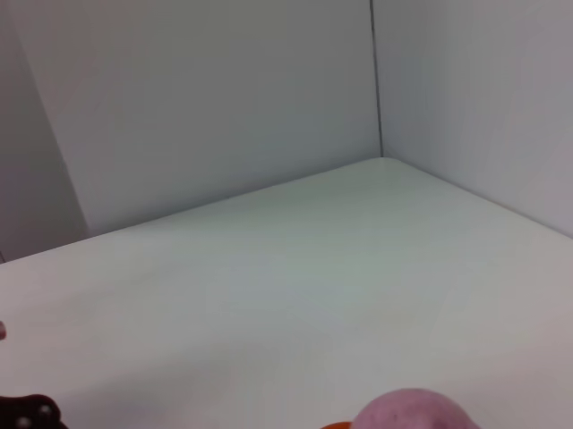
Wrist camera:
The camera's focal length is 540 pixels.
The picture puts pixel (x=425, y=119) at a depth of 629 mm.
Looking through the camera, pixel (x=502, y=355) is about 358 mm away.
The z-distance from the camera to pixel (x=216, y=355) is 404 mm.
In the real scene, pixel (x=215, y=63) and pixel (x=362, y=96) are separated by 197 mm, point to point.
